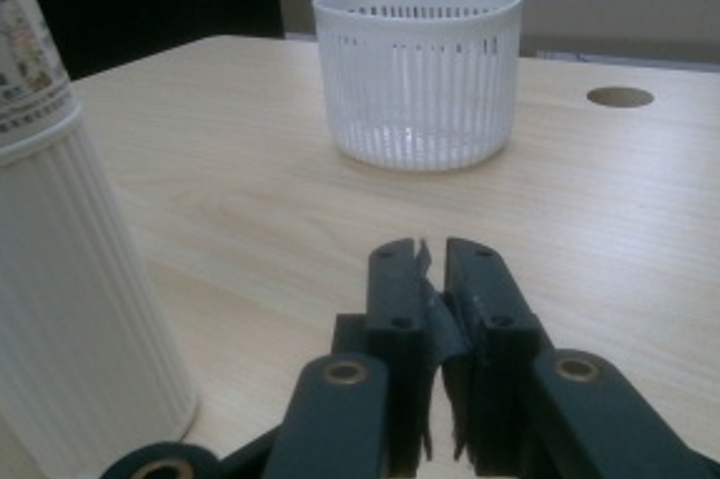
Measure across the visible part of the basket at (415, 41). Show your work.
Actual size ≈ 11.6 cm
Edges: (322, 58), (515, 58)
Apparent size = 515 − 322 = 193 px
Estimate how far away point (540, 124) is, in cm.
39.5
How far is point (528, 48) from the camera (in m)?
1.660
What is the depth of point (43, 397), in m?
0.162
